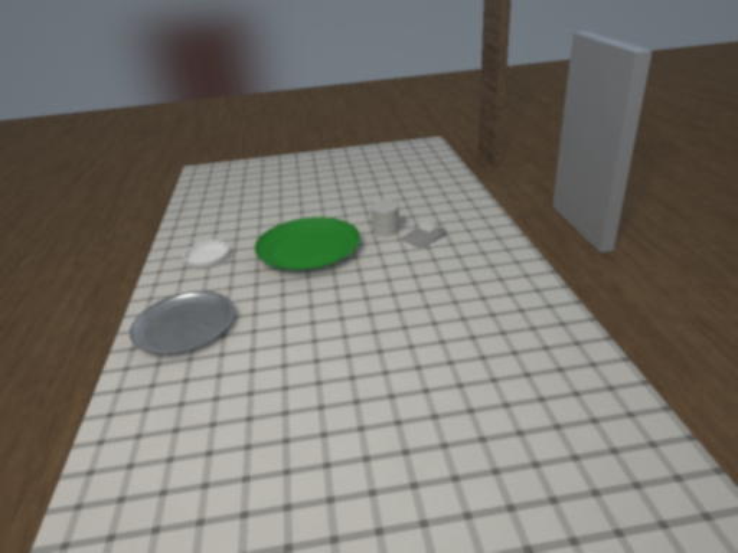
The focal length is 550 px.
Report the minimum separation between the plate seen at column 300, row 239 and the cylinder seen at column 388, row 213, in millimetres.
32
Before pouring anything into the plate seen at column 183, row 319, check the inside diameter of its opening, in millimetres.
144
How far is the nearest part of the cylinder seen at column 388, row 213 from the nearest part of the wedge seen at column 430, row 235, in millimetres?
18
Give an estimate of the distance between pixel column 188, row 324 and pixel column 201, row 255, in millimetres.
208
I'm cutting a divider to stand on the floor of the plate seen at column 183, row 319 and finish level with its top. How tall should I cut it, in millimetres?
9
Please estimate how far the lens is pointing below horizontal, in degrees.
32
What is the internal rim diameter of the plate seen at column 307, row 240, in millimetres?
182
